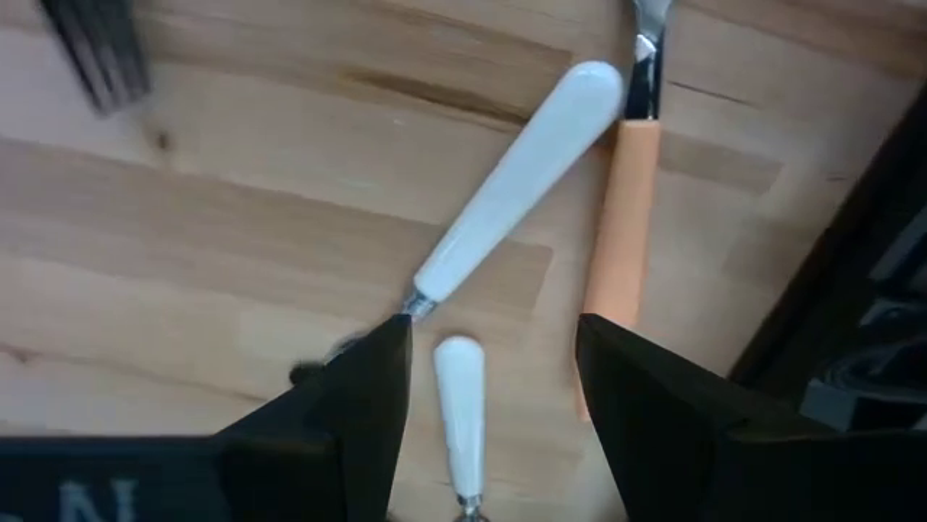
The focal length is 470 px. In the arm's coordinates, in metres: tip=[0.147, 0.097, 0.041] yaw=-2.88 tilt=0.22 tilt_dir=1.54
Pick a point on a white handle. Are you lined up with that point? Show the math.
White handle: pixel (516, 177)
Where the gripper would land: (503, 241)
Gap right in the image ~ 0.003 m
Gap up in the image ~ 0.021 m
Image right, in the arm's axes = (cos(yaw), sin(yaw)) = (cos(-2.88), sin(-2.88)) = (-0.966, -0.259)
Image up, in the arm's axes = (-sin(yaw), cos(yaw)) = (0.259, -0.966)
Move = gap right * image right + gap up * image up = 0.003 * (-0.966, -0.259) + 0.021 * (0.259, -0.966) = (0.003, -0.021) m
Target = tip + move = (0.147, 0.097) + (0.003, -0.021) = (0.150, 0.076) m
Length of the move = sqrt(0.003**2 + (-0.021)**2) = 0.021 m
Lined up (within 0.02 m)? 0.021 >= 0.02, so no
